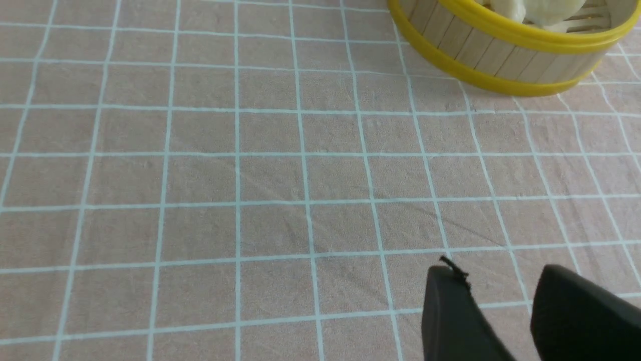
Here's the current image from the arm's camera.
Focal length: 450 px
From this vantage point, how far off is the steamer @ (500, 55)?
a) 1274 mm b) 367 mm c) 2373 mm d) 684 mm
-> b
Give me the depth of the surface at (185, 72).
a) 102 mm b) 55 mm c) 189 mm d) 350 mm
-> d
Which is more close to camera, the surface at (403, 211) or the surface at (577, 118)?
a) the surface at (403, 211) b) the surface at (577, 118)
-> a
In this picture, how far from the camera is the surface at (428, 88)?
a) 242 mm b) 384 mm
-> b
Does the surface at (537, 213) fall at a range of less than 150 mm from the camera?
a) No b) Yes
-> a
